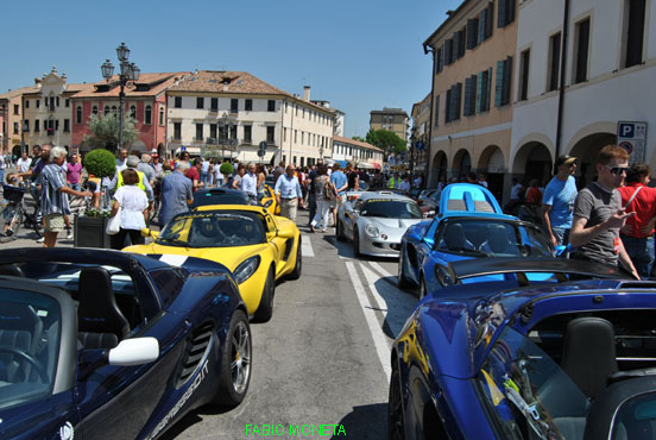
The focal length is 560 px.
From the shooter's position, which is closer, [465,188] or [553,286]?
[553,286]

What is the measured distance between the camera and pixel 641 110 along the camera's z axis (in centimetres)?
1346

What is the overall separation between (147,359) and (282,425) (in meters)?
1.59

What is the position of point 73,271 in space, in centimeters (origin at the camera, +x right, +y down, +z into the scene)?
(-177, 36, 386)

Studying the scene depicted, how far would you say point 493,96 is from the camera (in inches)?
920

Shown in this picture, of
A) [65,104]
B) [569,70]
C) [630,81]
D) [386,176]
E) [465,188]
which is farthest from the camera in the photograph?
[65,104]

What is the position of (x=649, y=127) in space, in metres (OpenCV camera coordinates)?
(7.49, -2.15, 13.11)

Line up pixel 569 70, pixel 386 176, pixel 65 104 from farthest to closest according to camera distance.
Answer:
1. pixel 65 104
2. pixel 386 176
3. pixel 569 70

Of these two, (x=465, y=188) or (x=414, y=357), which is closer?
(x=414, y=357)

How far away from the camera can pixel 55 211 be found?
9.10 m

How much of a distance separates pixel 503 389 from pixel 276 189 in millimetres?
12811

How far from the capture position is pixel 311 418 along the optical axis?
12.8ft

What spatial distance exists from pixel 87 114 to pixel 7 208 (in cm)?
6567

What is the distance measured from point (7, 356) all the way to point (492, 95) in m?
23.4

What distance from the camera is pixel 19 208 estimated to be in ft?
37.2

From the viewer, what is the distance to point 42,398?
2184 millimetres

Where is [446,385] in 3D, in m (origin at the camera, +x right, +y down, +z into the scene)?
(0.51, 0.72, 2.43)

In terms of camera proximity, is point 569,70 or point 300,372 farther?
point 569,70

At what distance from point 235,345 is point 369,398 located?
3.63ft

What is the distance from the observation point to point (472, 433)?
2.05m

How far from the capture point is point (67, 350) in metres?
2.37

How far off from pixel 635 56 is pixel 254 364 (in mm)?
13486

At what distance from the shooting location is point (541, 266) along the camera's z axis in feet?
15.9
